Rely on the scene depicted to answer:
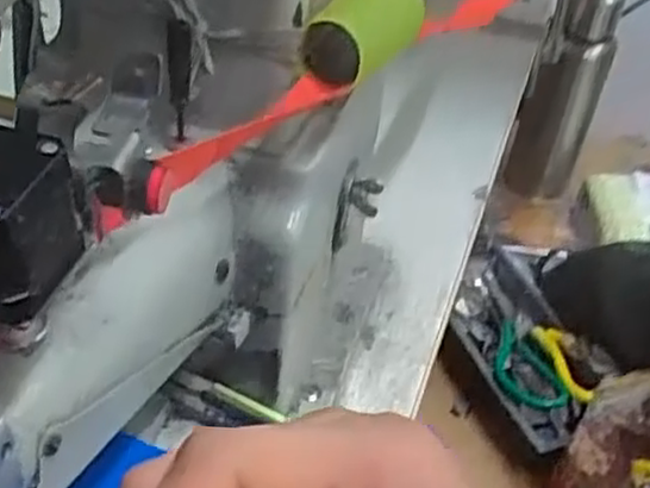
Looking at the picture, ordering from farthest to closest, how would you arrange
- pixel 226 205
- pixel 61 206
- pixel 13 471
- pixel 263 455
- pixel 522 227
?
pixel 522 227, pixel 226 205, pixel 13 471, pixel 61 206, pixel 263 455

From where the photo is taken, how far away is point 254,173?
0.432 m

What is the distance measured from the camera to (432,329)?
0.604m

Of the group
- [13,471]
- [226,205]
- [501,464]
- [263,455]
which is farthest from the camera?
[501,464]

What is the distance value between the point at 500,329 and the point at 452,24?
0.444 metres

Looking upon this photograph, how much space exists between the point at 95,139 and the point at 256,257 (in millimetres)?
158

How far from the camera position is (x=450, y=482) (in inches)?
7.58

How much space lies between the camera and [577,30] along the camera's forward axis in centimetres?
105.3

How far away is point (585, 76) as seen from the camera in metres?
1.060

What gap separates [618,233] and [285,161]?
2.308 feet

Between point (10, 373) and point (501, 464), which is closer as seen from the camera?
point (10, 373)

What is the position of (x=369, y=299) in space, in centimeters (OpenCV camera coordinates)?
(3.0, 3.8, 61.0)

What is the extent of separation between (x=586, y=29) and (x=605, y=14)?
0.081ft

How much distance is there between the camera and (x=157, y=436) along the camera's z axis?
0.514m

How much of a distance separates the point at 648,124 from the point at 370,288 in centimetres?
97.7

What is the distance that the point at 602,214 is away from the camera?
1.060 meters

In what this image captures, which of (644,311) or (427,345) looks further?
(644,311)

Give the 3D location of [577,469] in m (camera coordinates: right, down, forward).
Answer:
(0.213, 0.191, 0.754)

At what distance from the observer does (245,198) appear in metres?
0.431

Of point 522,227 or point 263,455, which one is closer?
point 263,455

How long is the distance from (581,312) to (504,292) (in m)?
0.089

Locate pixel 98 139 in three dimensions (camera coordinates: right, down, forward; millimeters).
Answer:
(-74, -34, 284)

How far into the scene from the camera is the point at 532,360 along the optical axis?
912 millimetres
